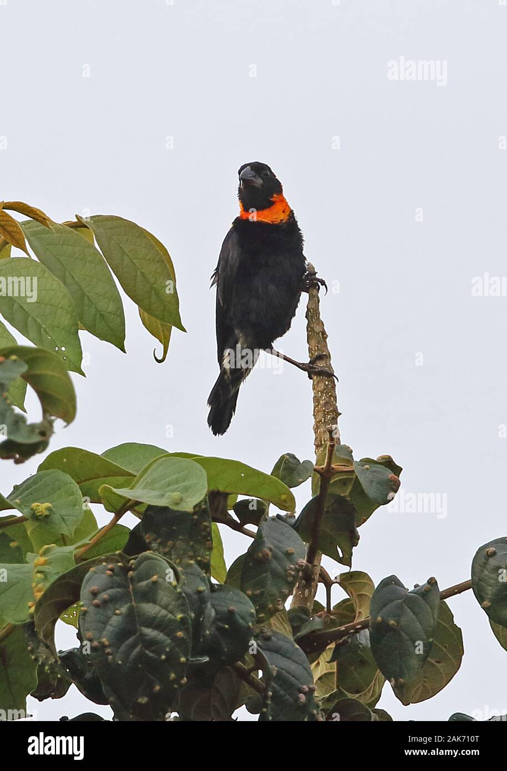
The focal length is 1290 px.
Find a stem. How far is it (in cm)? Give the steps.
Position in the image: (320, 426)
Endpoints: (310, 608), (314, 269)
Size in pixels = √((314 - 310)² + (608 - 269)²) = 339 px
Actual size ≈ 25.5 cm
Distance = focal length × actual size / size in pixels = 1290 × 25.5 / 339 = 97.0 cm
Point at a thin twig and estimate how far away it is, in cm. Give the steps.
Position in the image: (359, 626)
Endpoints: (299, 646), (470, 584)
Size in pixels = √((470 - 299)² + (646 - 584)²) = 182 px
Actual size ≈ 12.0 cm
Distance = focal length × actual size / size in pixels = 1290 × 12.0 / 182 = 85.1 cm
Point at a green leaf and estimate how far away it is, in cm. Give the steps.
Position in the image: (136, 634)
Endpoints: (130, 561), (150, 719)
Size in pixels = √((150 - 130)² + (719 - 561)²) = 159 px
Actual size ≈ 9.0 cm
Distance = focal length × actual size / size in pixels = 1290 × 9.0 / 159 = 73.0 cm
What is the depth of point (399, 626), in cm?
81.6
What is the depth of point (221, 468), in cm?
79.8
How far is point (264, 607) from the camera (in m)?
0.83
